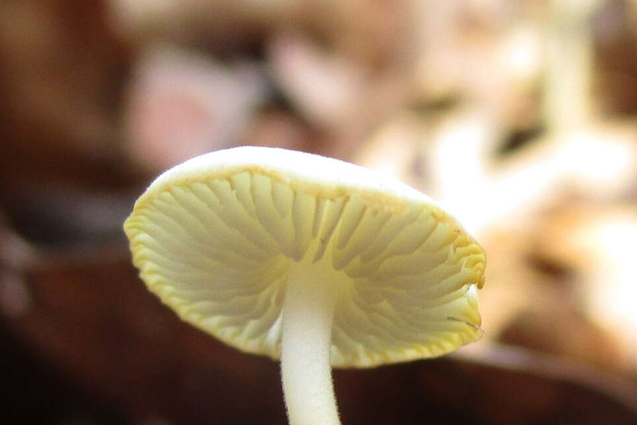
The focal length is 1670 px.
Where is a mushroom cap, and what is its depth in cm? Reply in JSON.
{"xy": [307, 227], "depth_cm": 9.5}
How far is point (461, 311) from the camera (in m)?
0.10
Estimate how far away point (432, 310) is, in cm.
9.7
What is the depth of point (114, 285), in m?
0.12
